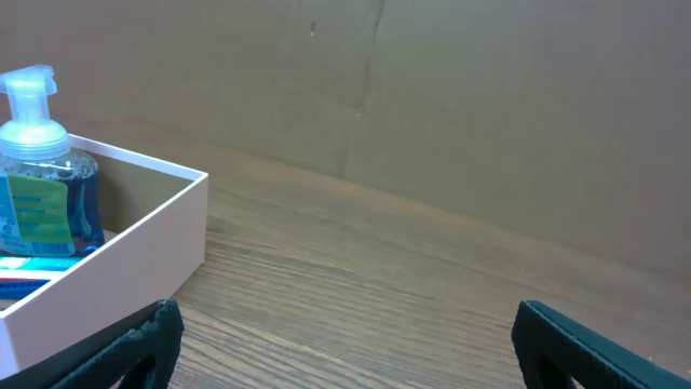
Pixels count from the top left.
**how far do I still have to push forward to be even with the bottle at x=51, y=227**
18.2cm along the approach axis.

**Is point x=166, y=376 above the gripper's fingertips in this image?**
No.

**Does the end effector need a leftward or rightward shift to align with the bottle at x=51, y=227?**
Going by the photo, left.

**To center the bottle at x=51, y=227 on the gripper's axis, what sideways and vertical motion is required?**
It's 24.8cm to the left and 7.8cm down.

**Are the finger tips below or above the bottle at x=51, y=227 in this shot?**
In the shot, the finger tips are below the bottle at x=51, y=227.

